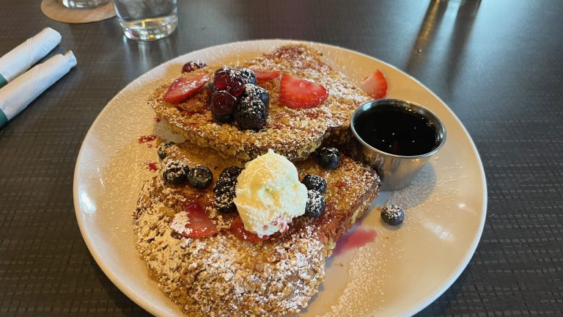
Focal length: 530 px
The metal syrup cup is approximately 5.6 cm in width.
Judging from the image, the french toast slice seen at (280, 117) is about 12.5 cm long.
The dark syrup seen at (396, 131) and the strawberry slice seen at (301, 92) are 6.6 cm apart.
